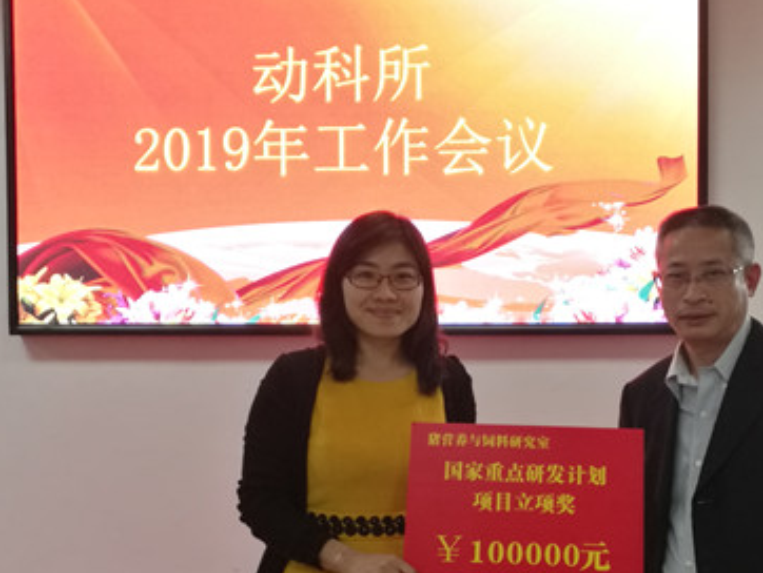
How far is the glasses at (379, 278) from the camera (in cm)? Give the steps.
Endpoints: (345, 279), (422, 280)
True size ≈ 13.8 cm
Size in the image = √((422 - 345)² + (280 - 279)²) = 77 px
Focal length ≈ 990 px
Distance = focal length × true size / size in the image = 990 × 13.8 / 77 = 177.4 cm
